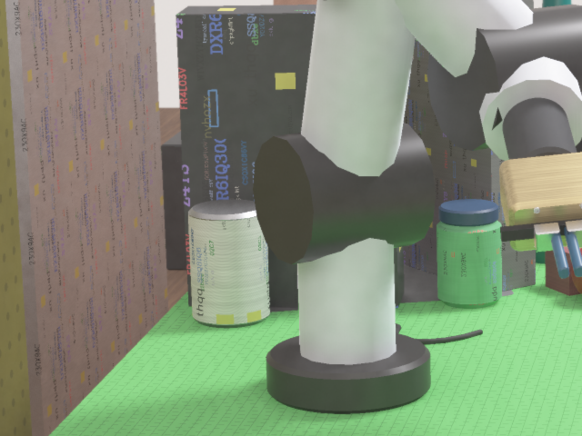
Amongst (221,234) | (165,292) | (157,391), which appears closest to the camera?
(157,391)

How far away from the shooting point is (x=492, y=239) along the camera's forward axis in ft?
7.02

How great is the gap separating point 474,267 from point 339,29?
1.440 ft

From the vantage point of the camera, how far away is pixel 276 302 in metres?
2.18

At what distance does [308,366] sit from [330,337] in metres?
0.03

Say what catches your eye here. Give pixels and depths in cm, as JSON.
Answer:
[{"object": "jar", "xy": [469, 253], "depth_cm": 213.6}]

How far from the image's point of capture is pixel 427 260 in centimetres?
229.0

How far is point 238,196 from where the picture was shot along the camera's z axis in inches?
85.10

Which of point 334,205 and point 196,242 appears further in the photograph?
point 196,242

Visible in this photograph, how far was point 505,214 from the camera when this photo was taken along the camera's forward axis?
1.67 meters

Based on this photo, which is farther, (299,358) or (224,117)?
(224,117)

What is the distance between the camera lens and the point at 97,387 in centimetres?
194.6

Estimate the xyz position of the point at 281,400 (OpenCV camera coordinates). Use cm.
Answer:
(-0.8, 15.3, 187.6)

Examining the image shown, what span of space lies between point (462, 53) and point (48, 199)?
165.4 cm

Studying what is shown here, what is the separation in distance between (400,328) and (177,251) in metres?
2.99

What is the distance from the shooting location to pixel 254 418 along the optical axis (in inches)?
72.78

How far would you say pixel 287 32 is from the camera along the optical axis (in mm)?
2118

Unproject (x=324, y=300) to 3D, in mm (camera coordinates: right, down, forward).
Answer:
(28, 68, 1861)
